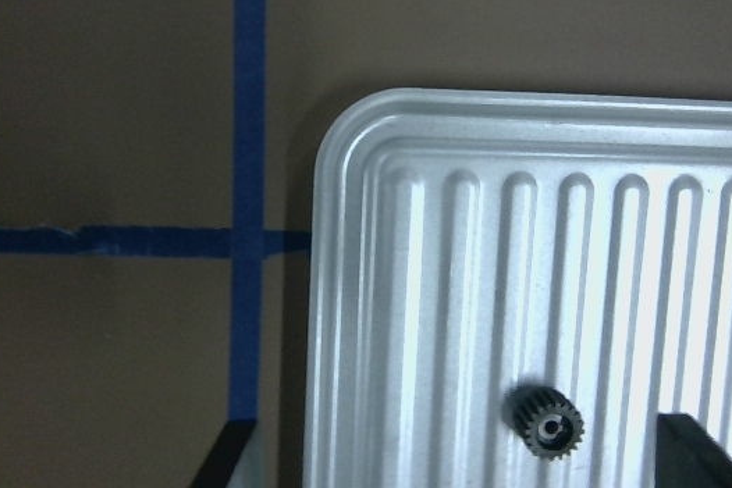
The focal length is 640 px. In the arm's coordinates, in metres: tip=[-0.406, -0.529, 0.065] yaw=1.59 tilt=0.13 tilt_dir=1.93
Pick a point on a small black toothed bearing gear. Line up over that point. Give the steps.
Small black toothed bearing gear: pixel (547, 420)
Spot straight below the gripper: (419, 361)
Offset right in the image ≈ 0.043 m
Offset up in the image ≈ -0.022 m
Image right, in the arm's axes = (cos(yaw), sin(yaw)) = (cos(1.59), sin(1.59)) = (-0.019, 1.000)
Image up, in the arm's axes = (-sin(yaw), cos(yaw)) = (-1.000, -0.019)
Move = offset right × image right + offset up × image up = 0.043 × (-0.019, 1.000) + (-0.022) × (-1.000, -0.019) = (0.021, 0.043) m
Goal = tip + move = (-0.406, -0.529) + (0.021, 0.043) = (-0.385, -0.486) m
Length of the move = √(0.021² + 0.043²) = 0.048 m
Already lined up (within 0.02 m)? 0.048 ≥ 0.02, so no
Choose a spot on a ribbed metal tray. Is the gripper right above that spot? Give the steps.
Ribbed metal tray: pixel (613, 250)
Spot straight below the gripper: (419, 361)
Offset right in the image ≈ 0.069 m
Offset up in the image ≈ 0.036 m
Image right, in the arm's axes = (cos(yaw), sin(yaw)) = (cos(1.59), sin(1.59)) = (-0.019, 1.000)
Image up, in the arm's axes = (-sin(yaw), cos(yaw)) = (-1.000, -0.019)
Move = offset right × image right + offset up × image up = 0.069 × (-0.019, 1.000) + 0.036 × (-1.000, -0.019) = (-0.037, 0.068) m
Goal = tip + move = (-0.406, -0.529) + (-0.037, 0.068) = (-0.443, -0.461) m
Length of the move = √((-0.037)² + 0.068²) = 0.077 m
Lined up (within 0.02 m)? 0.077 ≥ 0.02, so no
